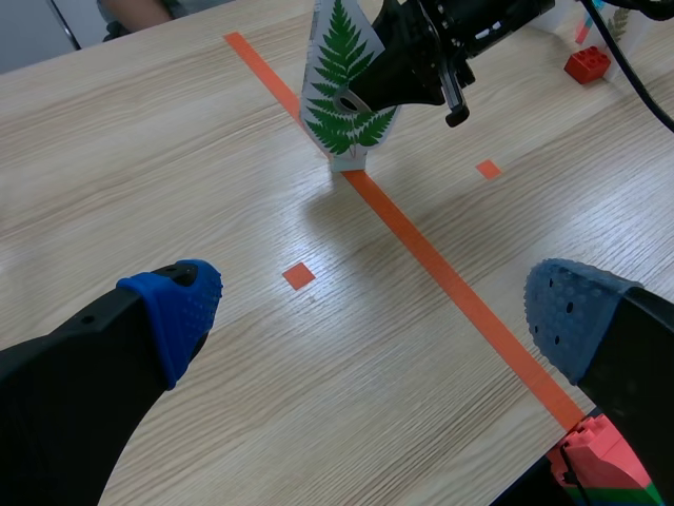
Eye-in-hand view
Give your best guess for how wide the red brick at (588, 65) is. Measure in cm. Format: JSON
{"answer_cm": 4.4}
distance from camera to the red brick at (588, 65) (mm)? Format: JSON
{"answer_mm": 467}
